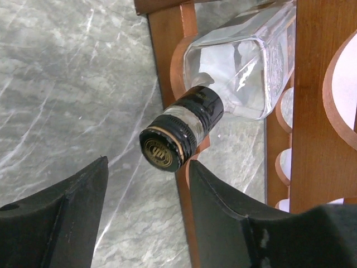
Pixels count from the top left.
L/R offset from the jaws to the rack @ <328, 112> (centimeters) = right by 10.0
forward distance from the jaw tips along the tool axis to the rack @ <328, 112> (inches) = 0.5
